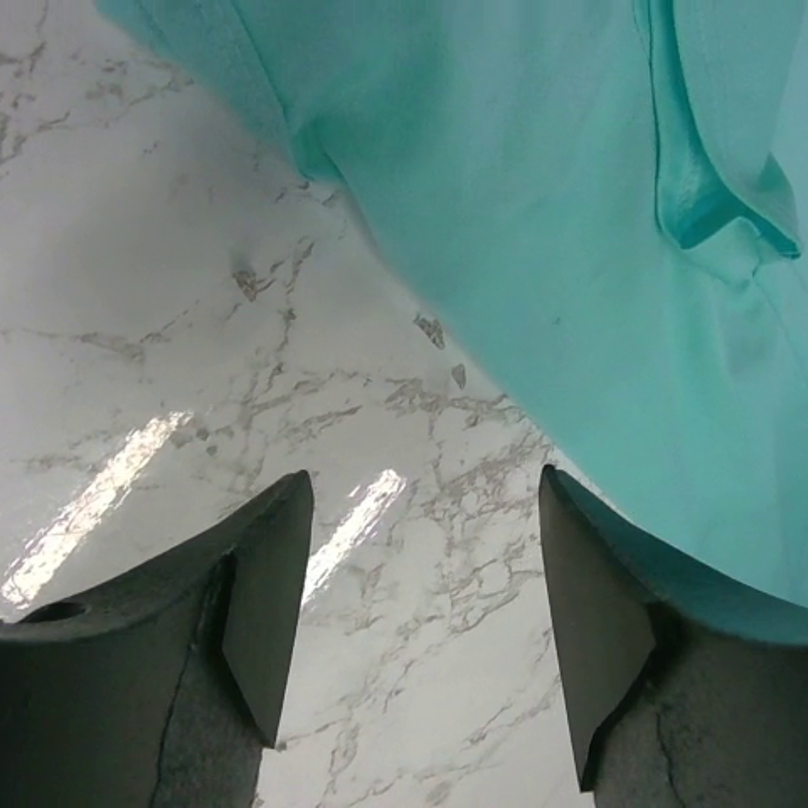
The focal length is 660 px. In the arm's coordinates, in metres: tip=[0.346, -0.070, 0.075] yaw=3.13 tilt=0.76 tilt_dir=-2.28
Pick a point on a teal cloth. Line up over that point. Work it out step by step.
Teal cloth: at (559, 167)
Spot straight below the gripper: (313, 410)
Error right in the image ~ 0.090 m
Error up in the image ~ 0.070 m
Image right, in the arm's axes = (cos(yaw), sin(yaw)) = (cos(3.13), sin(3.13)) = (-1.000, 0.012)
Image up, in the arm's axes = (-sin(yaw), cos(yaw)) = (-0.012, -1.000)
Move = error right * image right + error up * image up = 0.090 * (-1.000, 0.012) + 0.070 * (-0.012, -1.000) = (-0.091, -0.069) m
Goal = tip + move = (0.346, -0.070) + (-0.091, -0.069) = (0.255, -0.139) m
Distance to move = sqrt((-0.091)**2 + (-0.069)**2) = 0.114 m
Lined up to begin with (within 0.02 m)? 0.114 >= 0.02, so no
